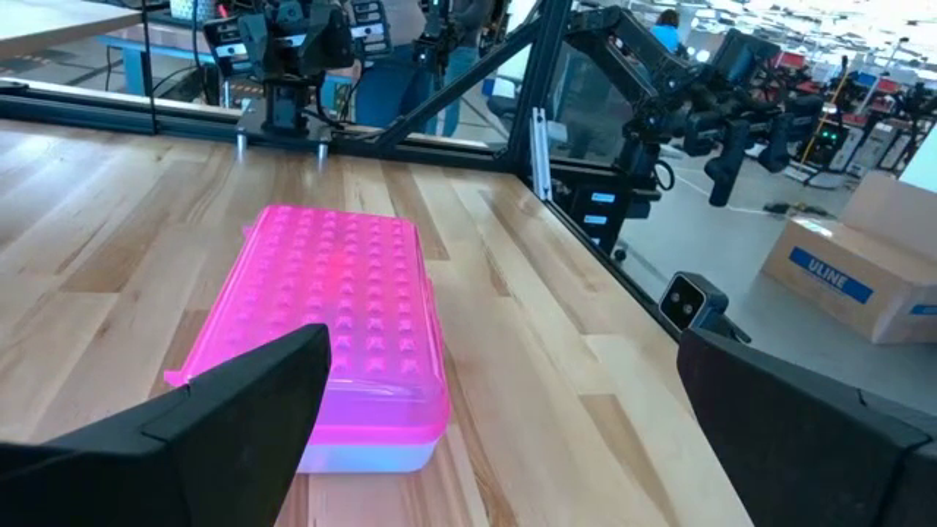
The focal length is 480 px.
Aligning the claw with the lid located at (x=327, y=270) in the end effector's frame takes 10.0 centimeters to the left and 4.6 centimeters down.
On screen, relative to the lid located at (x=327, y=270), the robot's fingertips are lower.
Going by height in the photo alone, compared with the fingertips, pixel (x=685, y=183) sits higher.
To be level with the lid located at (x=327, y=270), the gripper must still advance 17.8 centimeters.
